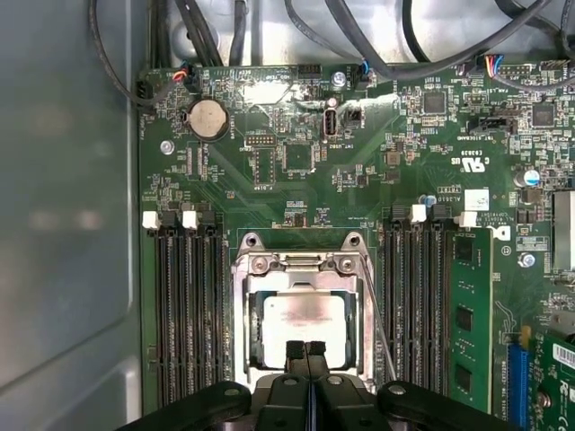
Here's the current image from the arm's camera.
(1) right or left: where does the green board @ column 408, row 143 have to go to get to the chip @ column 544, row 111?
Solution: Right.
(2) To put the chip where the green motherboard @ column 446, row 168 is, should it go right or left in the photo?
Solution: Left.
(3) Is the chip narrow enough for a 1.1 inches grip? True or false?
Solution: True.
